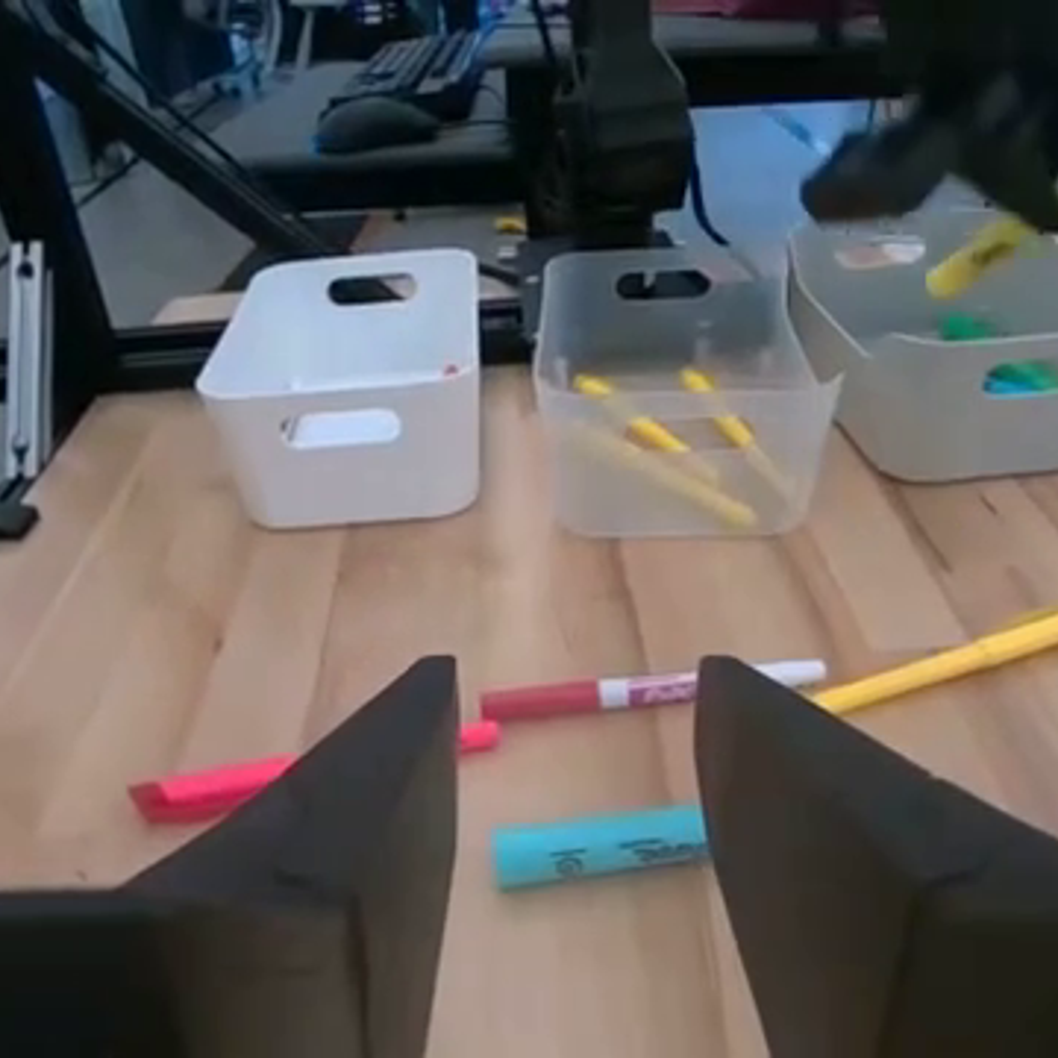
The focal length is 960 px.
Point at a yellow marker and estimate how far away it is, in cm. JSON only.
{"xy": [1047, 630], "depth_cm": 37.5}
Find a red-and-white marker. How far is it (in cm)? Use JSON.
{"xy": [630, 692], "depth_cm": 36.7}
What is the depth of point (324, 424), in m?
0.466
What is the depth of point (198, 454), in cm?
57.2
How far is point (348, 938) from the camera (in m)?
0.054
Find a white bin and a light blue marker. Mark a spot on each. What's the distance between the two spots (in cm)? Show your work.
White bin: pixel (357, 459), depth ≈ 46.5 cm
Light blue marker: pixel (592, 847), depth ≈ 30.3 cm
Offset in the image plane ≈ 16.8 cm
Depth offset = 46.5 − 30.3 = 16.2 cm
Straight-line distance = √(offset in the image plane² + depth offset²) = √(16.8² + 16.2²) = 23.3 cm
